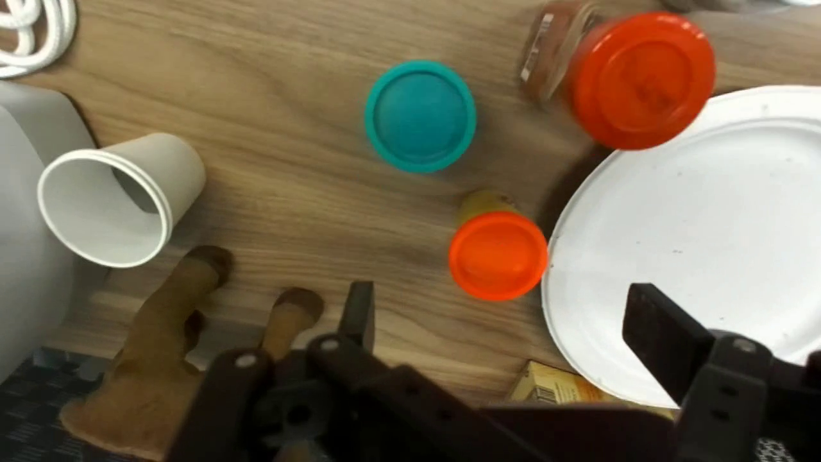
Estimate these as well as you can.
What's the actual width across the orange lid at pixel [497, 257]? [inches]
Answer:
It's about 1.9 in across.
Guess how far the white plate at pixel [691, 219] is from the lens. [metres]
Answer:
Estimated at 0.283 m.
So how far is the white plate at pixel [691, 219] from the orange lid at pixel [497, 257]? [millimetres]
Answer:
Around 139 mm.
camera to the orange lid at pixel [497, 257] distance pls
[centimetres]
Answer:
I'd estimate 23.0 cm.
